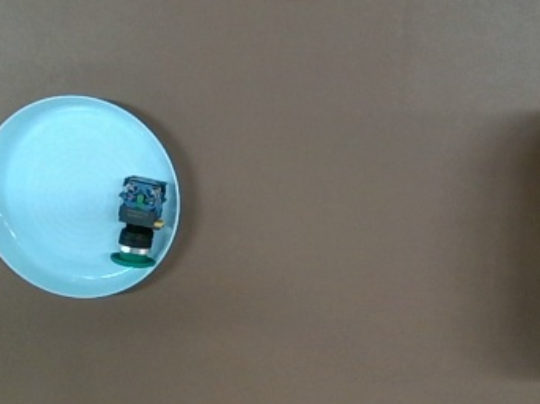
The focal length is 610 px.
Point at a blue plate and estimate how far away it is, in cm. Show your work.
Location: (32, 199)
Endpoints: (3, 122), (152, 270)
Size in pixels = sqrt((152 - 3)^2 + (270 - 122)^2) = 210 px
True size: about 18.6 cm
Depth = focal length * true size / size in pixels = 610 * 18.6 / 210 = 54.0 cm
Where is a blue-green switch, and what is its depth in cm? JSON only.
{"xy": [141, 221], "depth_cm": 53.8}
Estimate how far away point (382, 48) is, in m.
0.535
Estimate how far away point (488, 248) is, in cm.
56.4
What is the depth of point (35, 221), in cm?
56.7
